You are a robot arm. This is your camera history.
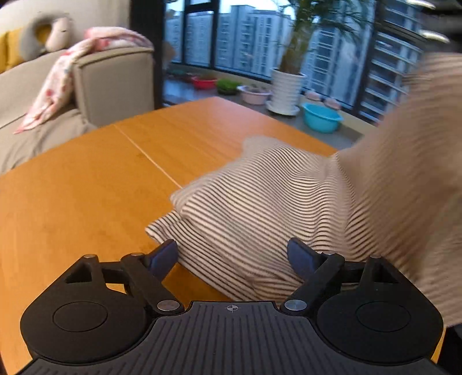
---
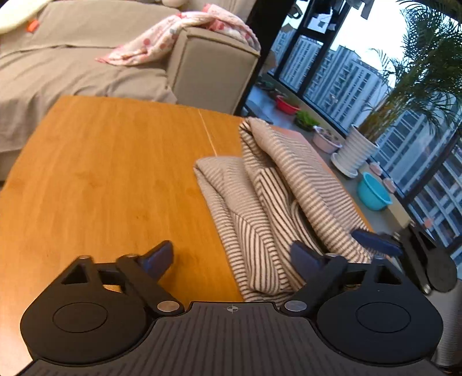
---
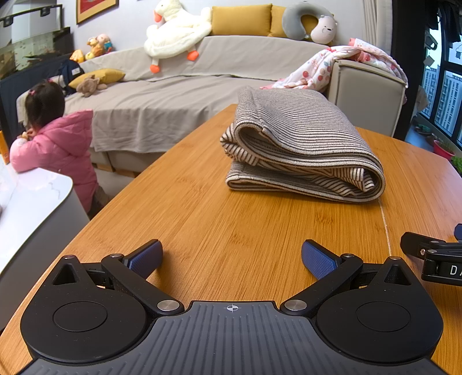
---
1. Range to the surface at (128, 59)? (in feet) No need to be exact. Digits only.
4
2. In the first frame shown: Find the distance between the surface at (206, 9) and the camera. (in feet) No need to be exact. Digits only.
7
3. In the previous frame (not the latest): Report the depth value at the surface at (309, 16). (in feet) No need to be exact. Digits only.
7
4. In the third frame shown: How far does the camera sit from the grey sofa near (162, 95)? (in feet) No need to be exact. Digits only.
3
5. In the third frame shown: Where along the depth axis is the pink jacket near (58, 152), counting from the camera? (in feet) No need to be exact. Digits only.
2
